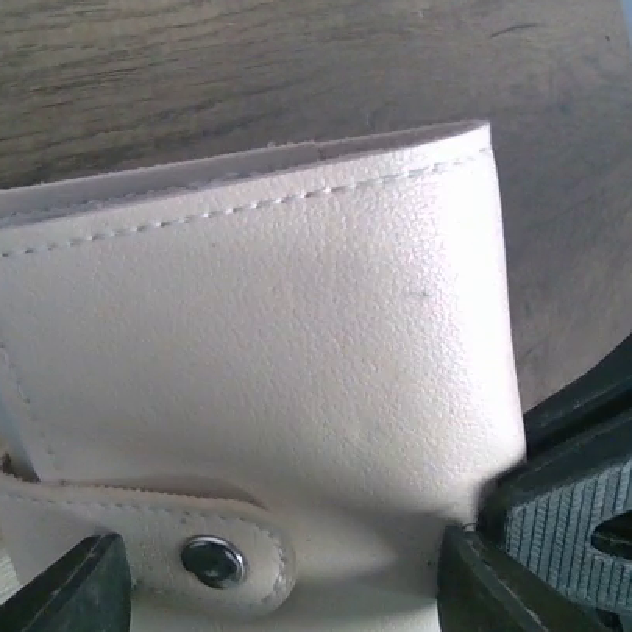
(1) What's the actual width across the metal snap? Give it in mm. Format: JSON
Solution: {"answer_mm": 10}
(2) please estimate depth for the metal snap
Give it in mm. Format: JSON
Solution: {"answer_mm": 88}
